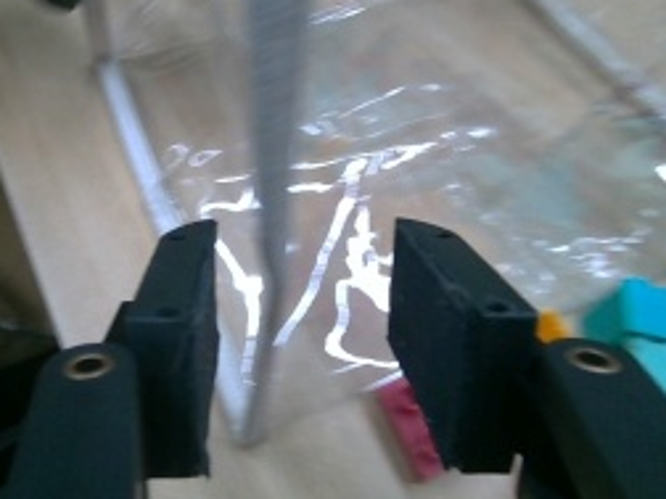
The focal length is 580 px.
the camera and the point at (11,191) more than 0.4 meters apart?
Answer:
No
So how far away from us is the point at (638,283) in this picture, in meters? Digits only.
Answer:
0.212
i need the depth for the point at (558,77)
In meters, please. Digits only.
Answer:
0.307
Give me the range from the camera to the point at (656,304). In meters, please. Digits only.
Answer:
0.207
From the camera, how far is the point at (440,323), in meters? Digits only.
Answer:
0.086
